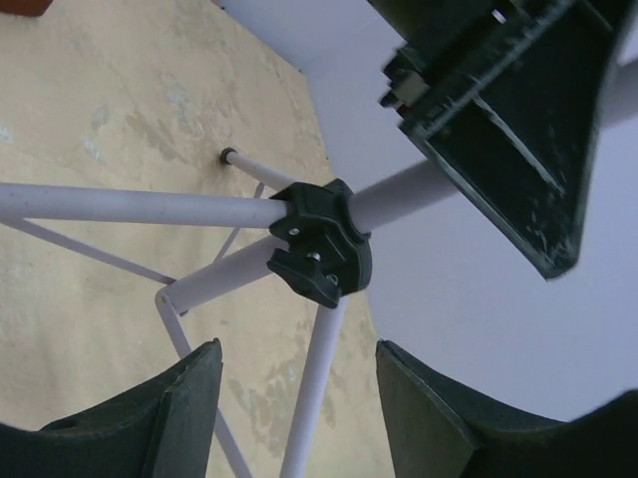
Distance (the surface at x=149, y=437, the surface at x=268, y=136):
23 in
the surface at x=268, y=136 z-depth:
24 in
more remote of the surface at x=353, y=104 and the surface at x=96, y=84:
the surface at x=353, y=104
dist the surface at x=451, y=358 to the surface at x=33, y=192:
23 in
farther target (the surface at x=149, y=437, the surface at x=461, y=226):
the surface at x=461, y=226
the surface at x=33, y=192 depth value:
6 in
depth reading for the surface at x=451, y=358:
25 in
